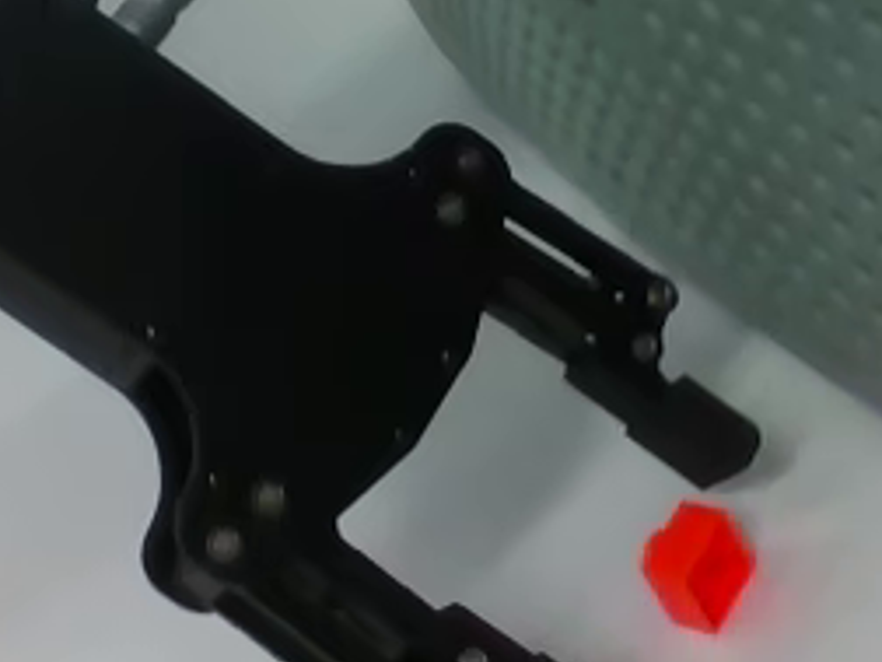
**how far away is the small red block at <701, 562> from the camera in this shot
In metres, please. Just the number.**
0.358

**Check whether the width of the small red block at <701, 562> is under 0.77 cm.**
No

